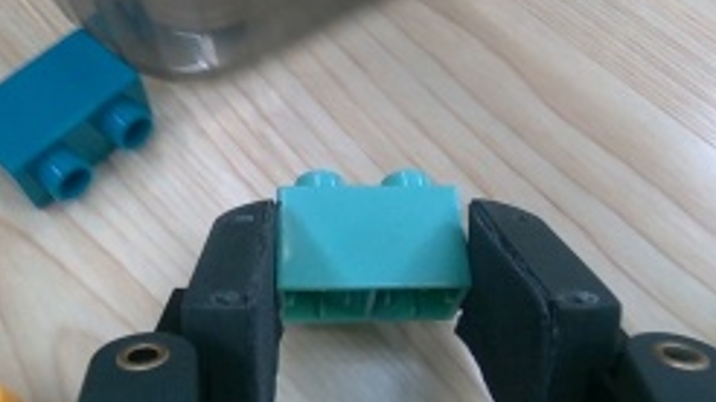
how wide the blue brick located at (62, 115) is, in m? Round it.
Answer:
0.03 metres
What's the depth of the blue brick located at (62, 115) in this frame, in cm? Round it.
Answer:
12 centimetres
